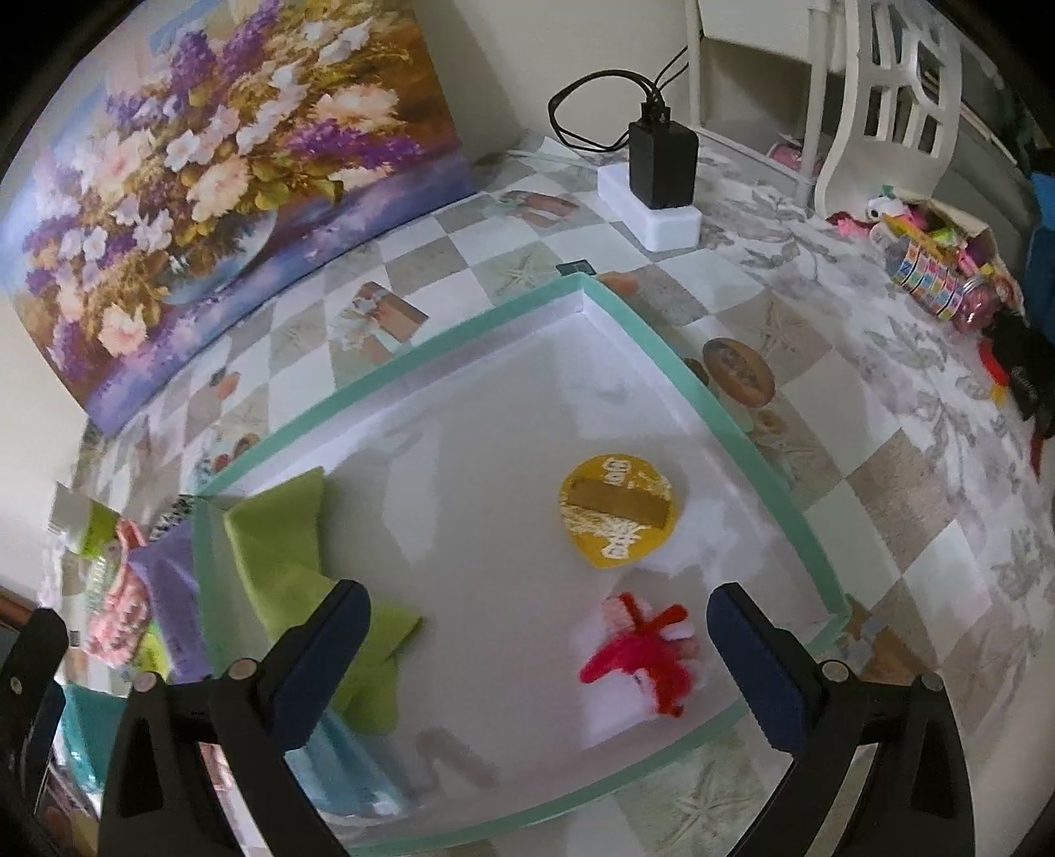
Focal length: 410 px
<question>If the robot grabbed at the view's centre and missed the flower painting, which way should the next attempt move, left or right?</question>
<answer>left</answer>
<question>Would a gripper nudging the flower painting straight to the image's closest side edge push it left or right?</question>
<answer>left</answer>
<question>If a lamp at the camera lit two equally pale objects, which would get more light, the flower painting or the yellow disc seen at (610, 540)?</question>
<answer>the yellow disc</answer>
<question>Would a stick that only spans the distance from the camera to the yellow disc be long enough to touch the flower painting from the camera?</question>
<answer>no</answer>
